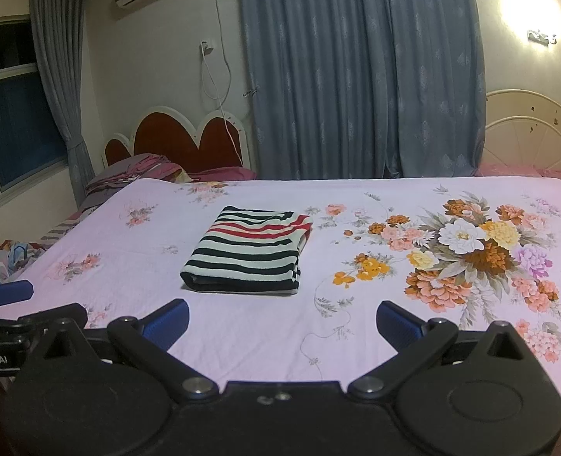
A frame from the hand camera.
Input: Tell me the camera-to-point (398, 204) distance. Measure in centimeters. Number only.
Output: 75.9
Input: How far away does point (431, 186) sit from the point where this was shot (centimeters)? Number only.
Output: 82.9
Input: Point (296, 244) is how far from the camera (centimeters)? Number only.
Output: 56.5
